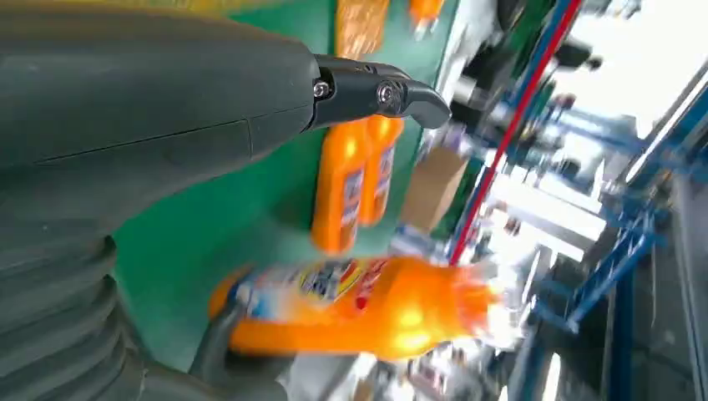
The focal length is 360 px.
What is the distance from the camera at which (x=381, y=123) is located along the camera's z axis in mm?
593

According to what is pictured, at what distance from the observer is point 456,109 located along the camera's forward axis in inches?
40.28
